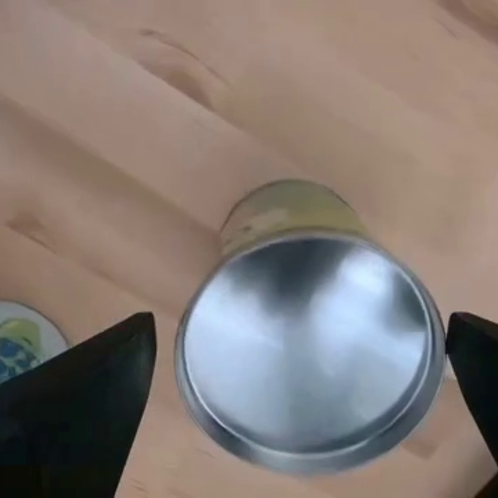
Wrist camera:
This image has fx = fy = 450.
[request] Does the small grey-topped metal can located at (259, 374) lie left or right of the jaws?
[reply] left
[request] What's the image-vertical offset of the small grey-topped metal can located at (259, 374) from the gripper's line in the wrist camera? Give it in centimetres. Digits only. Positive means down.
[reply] 1.4
